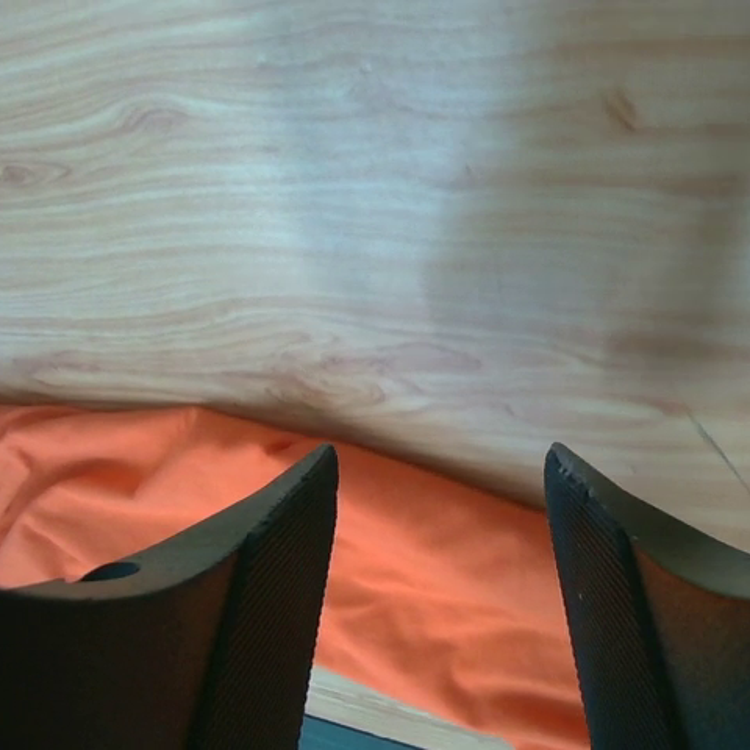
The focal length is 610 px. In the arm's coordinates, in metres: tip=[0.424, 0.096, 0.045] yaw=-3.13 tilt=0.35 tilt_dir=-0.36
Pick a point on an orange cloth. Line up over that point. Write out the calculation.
Orange cloth: at (444, 616)
Spot straight below the gripper: (480, 370)
Error right in the image ≈ -0.009 m
Error up in the image ≈ -0.139 m
Image right, in the arm's axes = (cos(yaw), sin(yaw)) = (cos(-3.13), sin(-3.13)) = (-1.000, -0.012)
Image up, in the arm's axes = (-sin(yaw), cos(yaw)) = (0.012, -1.000)
Move = error right × image right + error up × image up = -0.009 × (-1.000, -0.012) + (-0.139) × (0.012, -1.000) = (0.007, 0.139) m
Target = tip + move = (0.424, 0.096) + (0.007, 0.139) = (0.431, 0.235) m
Length of the move = √(0.007² + 0.139²) = 0.139 m
Lined up to begin with (within 0.02 m)? 0.139 ≥ 0.02, so no
